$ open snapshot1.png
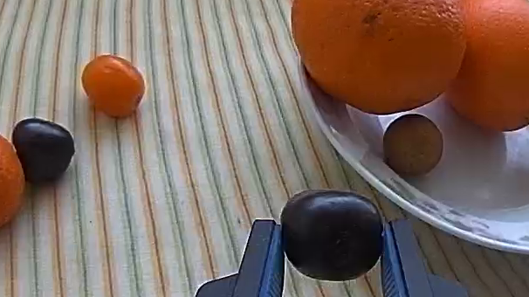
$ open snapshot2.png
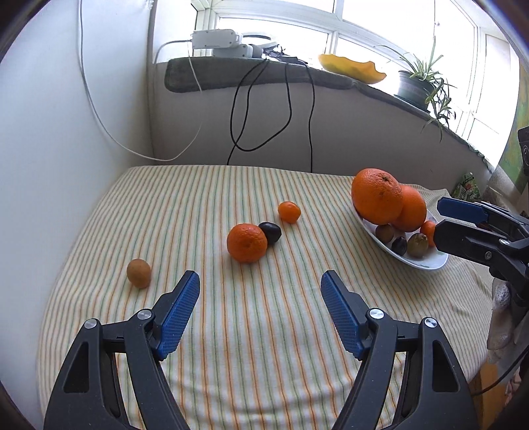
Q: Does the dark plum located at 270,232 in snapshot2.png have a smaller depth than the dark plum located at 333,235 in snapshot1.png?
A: no
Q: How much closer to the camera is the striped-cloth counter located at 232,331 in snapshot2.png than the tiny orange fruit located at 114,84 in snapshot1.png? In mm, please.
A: 66 mm
